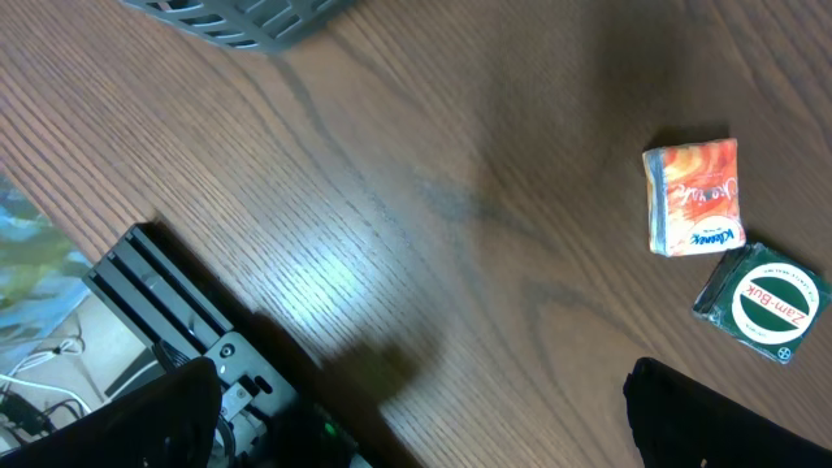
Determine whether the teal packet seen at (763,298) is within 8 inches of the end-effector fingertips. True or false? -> False
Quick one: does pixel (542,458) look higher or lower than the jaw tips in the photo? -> Lower
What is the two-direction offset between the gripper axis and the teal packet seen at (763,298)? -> Right by 9.2 inches, down by 3.5 inches
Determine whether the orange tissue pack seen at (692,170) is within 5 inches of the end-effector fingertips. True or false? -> False
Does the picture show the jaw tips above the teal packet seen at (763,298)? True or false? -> False
